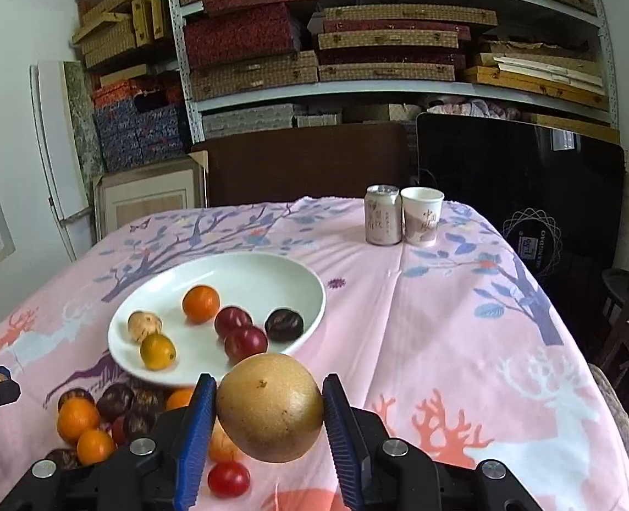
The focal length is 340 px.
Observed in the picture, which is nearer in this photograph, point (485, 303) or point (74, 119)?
point (485, 303)

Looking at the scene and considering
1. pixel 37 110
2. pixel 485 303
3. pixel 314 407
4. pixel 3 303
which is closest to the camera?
pixel 314 407

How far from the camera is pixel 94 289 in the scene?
49.6 centimetres

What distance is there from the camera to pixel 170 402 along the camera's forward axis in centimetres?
24.9

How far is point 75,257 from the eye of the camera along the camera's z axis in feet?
4.605

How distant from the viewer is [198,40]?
3.611 ft

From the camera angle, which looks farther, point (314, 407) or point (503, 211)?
point (503, 211)

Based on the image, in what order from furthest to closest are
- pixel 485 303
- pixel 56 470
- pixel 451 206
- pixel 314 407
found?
pixel 451 206 → pixel 485 303 → pixel 314 407 → pixel 56 470

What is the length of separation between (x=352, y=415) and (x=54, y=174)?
5.743 feet

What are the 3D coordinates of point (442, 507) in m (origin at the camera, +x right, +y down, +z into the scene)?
(0.033, 0.057, 0.059)

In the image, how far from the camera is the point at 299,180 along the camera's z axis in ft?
4.439

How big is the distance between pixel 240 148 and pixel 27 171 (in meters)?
1.001

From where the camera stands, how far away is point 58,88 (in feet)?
3.789

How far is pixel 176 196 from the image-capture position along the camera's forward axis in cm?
138.9

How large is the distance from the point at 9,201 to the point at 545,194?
2.192 m

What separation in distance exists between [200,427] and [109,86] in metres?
1.890

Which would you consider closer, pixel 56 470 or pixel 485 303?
pixel 56 470

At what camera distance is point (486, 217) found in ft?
3.841

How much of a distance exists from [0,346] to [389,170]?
130.6cm

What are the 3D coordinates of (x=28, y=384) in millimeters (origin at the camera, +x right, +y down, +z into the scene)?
(-352, 150, 285)

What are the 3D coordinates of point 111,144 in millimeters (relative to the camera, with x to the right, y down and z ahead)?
(-1044, -624, 1497)

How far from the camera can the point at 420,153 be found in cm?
116.0

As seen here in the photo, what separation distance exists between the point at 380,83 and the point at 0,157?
1.603 meters
